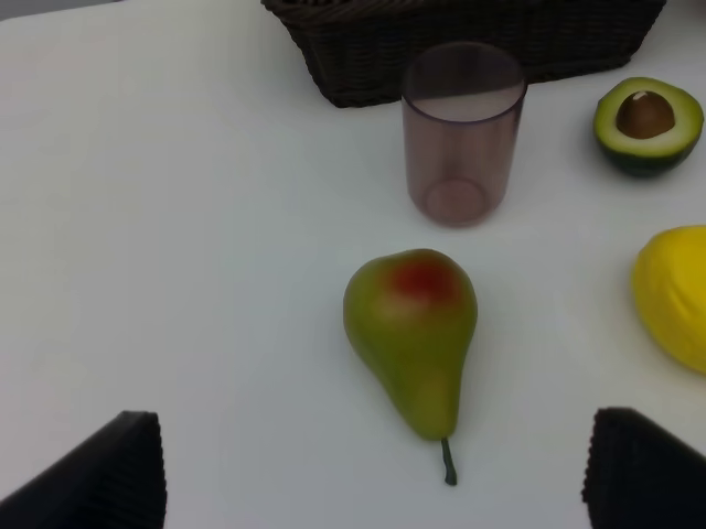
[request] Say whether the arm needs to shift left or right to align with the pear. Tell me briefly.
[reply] Right!
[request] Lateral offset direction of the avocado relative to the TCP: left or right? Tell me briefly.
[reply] Going by the photo, right.
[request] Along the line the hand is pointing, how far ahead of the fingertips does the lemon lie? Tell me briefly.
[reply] Something like 8.2 inches.
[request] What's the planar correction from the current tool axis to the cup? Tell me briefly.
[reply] Move 2.1 inches right and 0.1 inches up to align with the cup.
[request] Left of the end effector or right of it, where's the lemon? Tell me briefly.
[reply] That's right.
